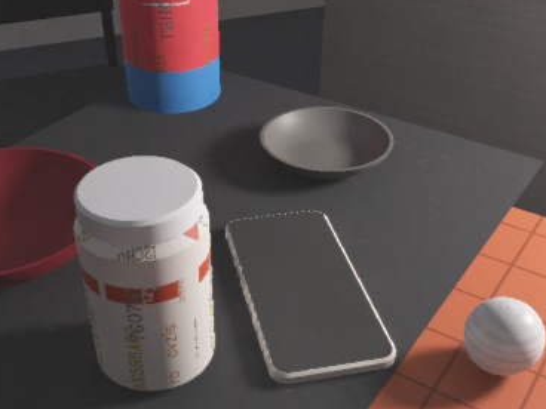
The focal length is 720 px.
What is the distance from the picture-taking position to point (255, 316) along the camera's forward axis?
42.9cm

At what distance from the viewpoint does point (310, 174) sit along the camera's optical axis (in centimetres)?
54.7

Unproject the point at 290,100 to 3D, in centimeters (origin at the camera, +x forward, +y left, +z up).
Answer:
(68.8, -1.5, 9.8)

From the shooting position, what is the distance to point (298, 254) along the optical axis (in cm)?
48.0

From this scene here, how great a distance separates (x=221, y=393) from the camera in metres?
0.389

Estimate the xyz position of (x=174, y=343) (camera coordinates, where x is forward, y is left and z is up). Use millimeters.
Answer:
(367, 51, -71)

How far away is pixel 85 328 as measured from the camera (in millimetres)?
429

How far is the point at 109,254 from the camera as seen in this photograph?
0.334 meters

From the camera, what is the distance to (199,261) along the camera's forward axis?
0.354m

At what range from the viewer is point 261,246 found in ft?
1.593

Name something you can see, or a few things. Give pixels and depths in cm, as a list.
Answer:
- bowl [327, 141]: 61.5 cm
- jar [146, 270]: 33.6 cm
- phone [306, 298]: 44.3 cm
